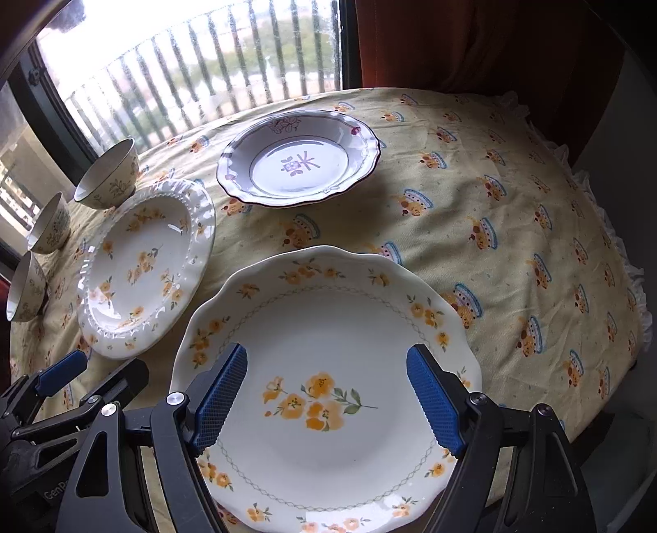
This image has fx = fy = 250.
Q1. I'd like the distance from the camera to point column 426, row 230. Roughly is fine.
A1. 9 inches

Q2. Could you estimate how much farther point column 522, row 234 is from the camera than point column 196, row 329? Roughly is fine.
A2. 2 inches

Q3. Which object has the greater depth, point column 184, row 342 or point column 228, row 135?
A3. point column 228, row 135

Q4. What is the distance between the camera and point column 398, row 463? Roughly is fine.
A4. 5 inches

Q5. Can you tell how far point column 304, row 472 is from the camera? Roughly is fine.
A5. 6 inches

